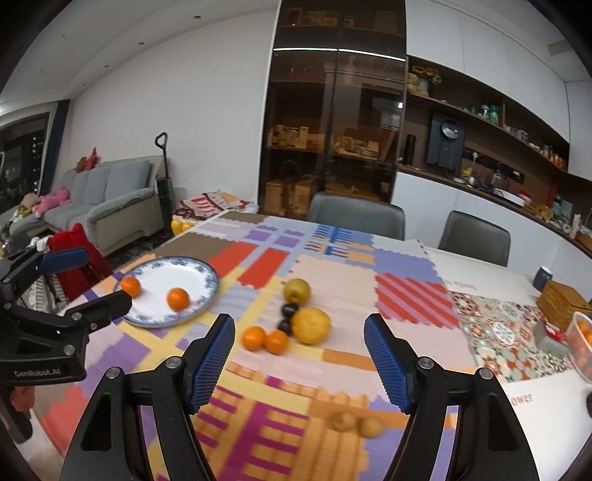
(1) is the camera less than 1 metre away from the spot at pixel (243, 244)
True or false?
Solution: true
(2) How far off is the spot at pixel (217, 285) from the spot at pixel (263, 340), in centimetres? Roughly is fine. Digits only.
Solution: 15
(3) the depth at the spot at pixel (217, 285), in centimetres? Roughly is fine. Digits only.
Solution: 39
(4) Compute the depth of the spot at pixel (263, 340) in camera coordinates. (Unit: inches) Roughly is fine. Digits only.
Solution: 11
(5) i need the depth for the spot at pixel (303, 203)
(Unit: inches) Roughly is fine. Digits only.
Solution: 59
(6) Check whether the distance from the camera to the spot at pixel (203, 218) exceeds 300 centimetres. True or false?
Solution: false
